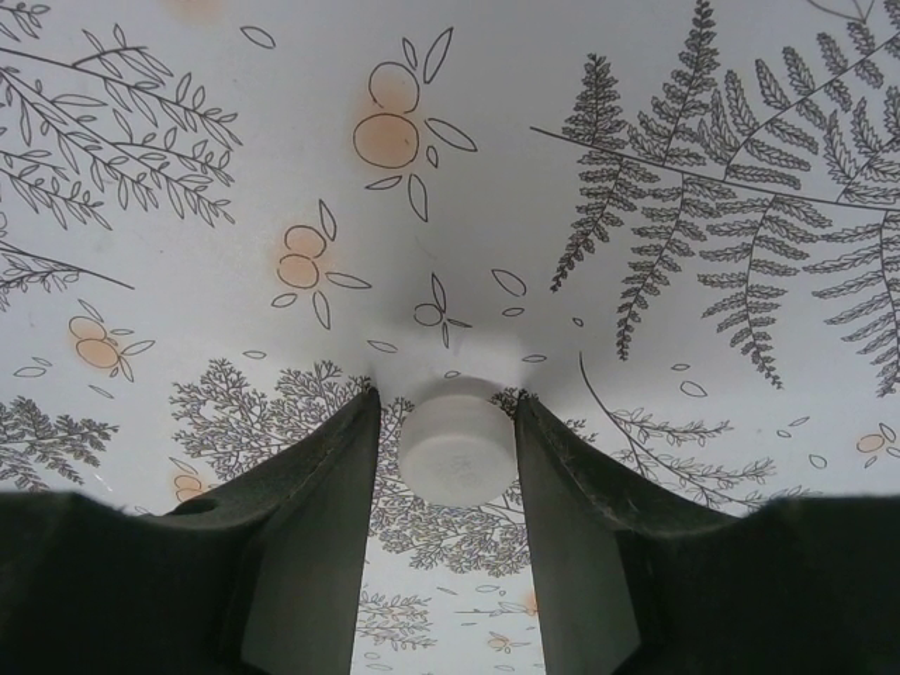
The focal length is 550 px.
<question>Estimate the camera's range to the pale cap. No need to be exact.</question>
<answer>~14 cm</answer>
